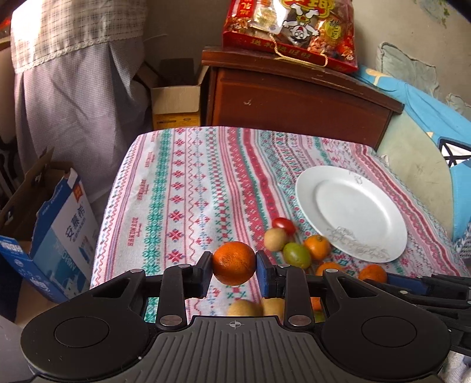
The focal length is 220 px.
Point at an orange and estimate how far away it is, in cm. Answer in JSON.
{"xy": [234, 262], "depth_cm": 13.5}
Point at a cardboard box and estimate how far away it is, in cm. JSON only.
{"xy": [48, 224], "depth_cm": 29.5}
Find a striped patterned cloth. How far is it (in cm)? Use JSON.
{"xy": [190, 190], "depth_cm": 29.4}
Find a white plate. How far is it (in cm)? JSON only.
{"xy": [346, 208], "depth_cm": 31.0}
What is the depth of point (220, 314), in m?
0.180
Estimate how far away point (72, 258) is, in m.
0.385
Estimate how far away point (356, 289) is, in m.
0.078
